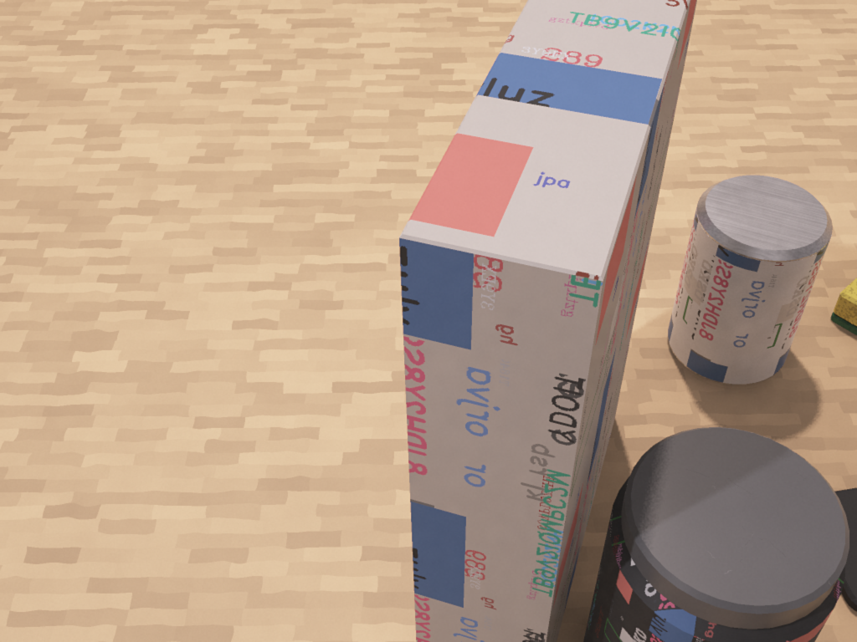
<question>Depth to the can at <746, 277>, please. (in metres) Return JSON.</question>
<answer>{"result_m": 0.541}</answer>
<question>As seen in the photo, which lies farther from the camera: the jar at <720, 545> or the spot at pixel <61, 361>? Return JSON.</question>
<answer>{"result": "spot at pixel <61, 361>"}</answer>
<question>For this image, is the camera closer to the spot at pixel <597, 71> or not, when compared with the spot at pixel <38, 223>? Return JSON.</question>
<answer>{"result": true}</answer>
